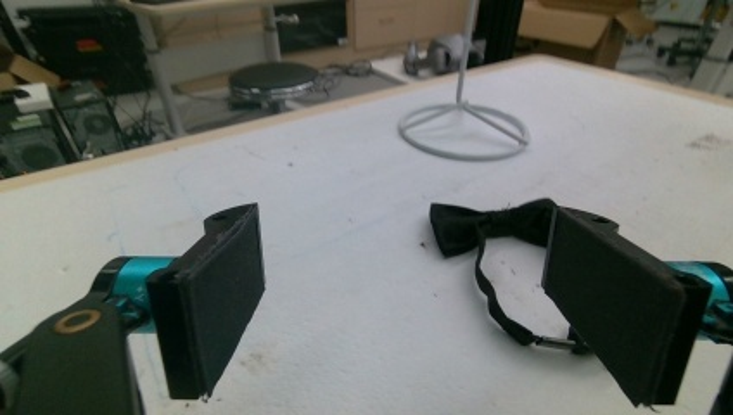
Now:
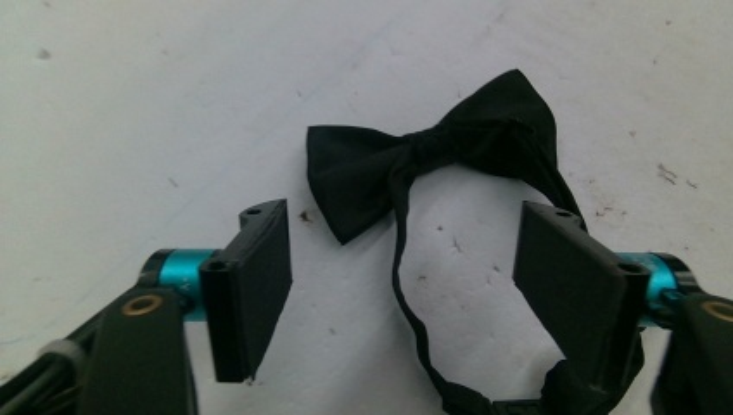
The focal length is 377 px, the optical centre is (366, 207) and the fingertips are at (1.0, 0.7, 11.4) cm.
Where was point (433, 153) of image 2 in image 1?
[501, 222]
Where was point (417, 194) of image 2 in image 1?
[490, 245]
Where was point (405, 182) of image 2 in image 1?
[484, 232]
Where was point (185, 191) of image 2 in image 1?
[356, 225]
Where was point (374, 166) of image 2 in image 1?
[467, 221]
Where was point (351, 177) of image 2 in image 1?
[455, 223]
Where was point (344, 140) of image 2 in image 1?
[452, 209]
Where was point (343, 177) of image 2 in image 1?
[449, 223]
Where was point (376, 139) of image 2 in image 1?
[469, 211]
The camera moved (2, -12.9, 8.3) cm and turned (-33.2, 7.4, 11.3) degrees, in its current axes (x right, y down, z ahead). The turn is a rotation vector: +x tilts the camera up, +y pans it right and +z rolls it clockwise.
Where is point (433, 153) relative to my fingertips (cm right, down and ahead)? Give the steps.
Same point in image 1: (501, 222)
Lens distortion: small
Corrected for the turn = (501, 222) rotated by (33.2, -7.4, -11.3) degrees = (443, -41)
Disparity in y = -41 - 153 = -194 px
Pixels from centre = -41 - 207 = -248 px
Depth = (focal length × move down - pixels from centre × move ahead) / disparity = (377 × (-12.9) - (-248) × 8.3) / (-194) = (-4863.3 - (-2058.4)) / (-194) = -2804.9 / (-194) = 14.5 cm
Right of the camera = (x - centre x) × depth / focal length = (433 - 366) × 14.5 / 377 = 2.6 cm
Down from the camera = (y - centre y) × depth / focal length = (153 - 207) × 14.5 / 377 = -2.1 cm
From the fingertips = (right, down, depth) - fingertips = (2.6, -2.1, 14.5) - (1.0, 0.7, 11.4) = (1.6, -2.8, 3.1) cm
Is that point where the fingertips would close? no
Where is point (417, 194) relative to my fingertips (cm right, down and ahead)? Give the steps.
Same point in image 1: (490, 245)
Lens distortion: small
Corrected for the turn = (490, 245) rotated by (33.2, -7.4, -11.3) degrees = (432, -9)
Disparity in y = -9 - 194 = -203 px
Pixels from centre = -9 - 207 = -216 px
Depth = (focal length × move down - pixels from centre × move ahead) / disparity = (377 × (-12.9) - (-216) × 8.3) / (-203) = (-4863.3 - (-1792.8)) / (-203) = -3070.5 / (-203) = 15.1 cm
Right of the camera = (x - centre x) × depth / focal length = (417 - 366) × 15.1 / 377 = 2.0 cm
Down from the camera = (y - centre y) × depth / focal length = (194 - 207) × 15.1 / 377 = -0.5 cm
From the fingertips = (right, down, depth) - fingertips = (2.0, -0.5, 15.1) - (1.0, 0.7, 11.4) = (1.0, -1.2, 3.7) cm
Is that point where the fingertips would close? no
